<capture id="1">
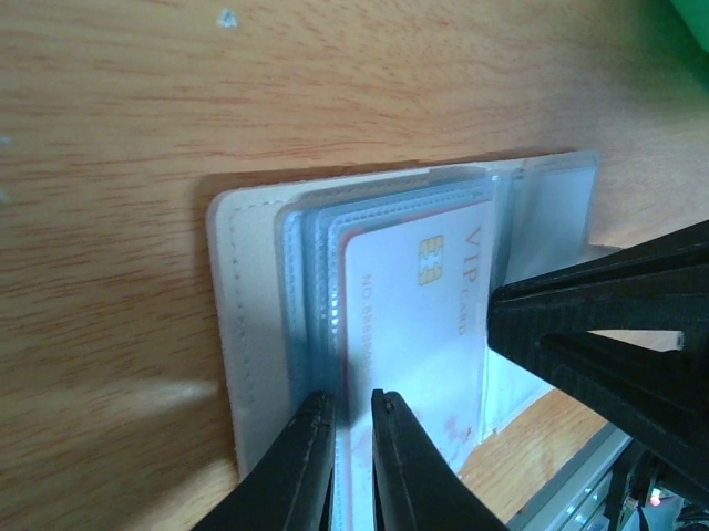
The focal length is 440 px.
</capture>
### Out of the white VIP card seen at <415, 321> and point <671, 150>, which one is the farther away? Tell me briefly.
Point <671, 150> sits farther back.

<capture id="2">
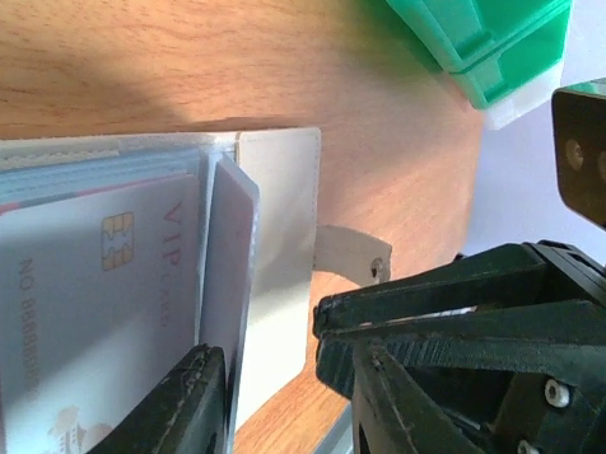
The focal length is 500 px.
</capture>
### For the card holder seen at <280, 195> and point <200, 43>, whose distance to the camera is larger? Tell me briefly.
The card holder seen at <280, 195> is further away.

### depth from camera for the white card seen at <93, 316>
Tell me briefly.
Maybe 9.7 cm.

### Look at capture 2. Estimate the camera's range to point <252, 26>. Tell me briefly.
Looks like 14.9 cm.

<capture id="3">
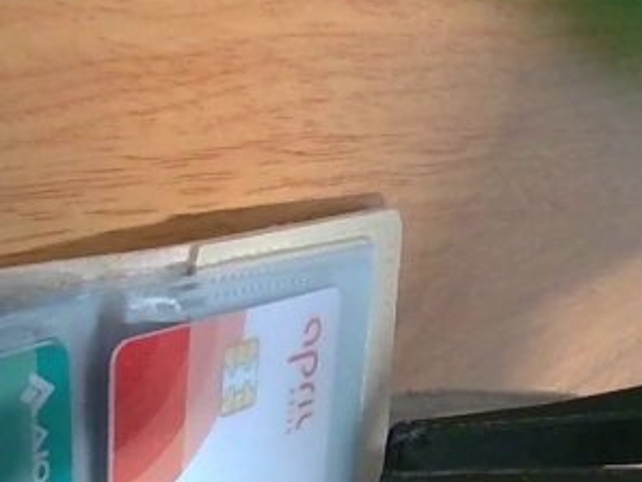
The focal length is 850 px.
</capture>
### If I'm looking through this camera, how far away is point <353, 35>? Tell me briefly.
I'd say 15.0 cm.

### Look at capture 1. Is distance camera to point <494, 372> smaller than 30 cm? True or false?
true

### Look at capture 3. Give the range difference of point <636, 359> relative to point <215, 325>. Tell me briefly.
About 22.2 cm further away.

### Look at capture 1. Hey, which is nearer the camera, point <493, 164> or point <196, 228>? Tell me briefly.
Point <196, 228>, it seems.

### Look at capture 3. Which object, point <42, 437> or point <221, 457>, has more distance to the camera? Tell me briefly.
Point <221, 457>, by depth.

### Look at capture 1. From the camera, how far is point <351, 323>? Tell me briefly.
Maybe 9.1 cm.

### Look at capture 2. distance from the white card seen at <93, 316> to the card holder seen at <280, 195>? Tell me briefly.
My estimate is 8.7 cm.

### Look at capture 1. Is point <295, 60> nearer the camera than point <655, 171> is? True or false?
true

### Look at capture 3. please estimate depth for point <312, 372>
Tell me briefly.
Estimated at 14.7 cm.

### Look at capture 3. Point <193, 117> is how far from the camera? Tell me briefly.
About 12.3 cm.

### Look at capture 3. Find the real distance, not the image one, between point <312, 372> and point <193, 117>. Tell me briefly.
It's about 5.0 cm.

